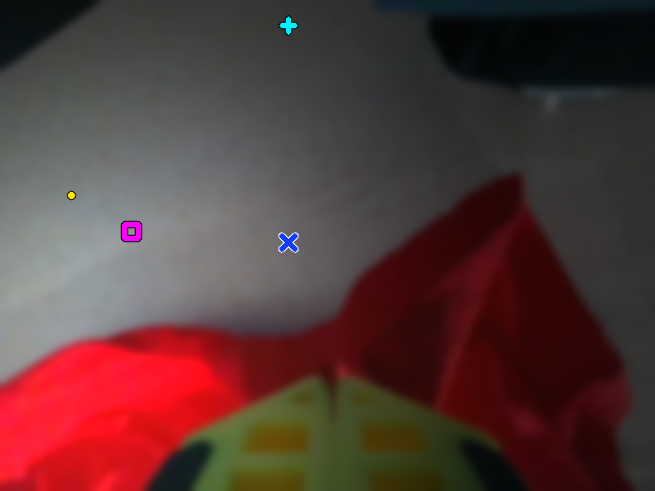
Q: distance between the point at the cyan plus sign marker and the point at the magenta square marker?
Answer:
Around 23.0 centimetres.
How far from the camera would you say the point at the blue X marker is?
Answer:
Around 32.2 centimetres.
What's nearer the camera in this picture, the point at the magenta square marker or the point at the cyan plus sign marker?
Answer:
The point at the cyan plus sign marker.
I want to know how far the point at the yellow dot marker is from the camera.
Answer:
Around 39.8 centimetres.
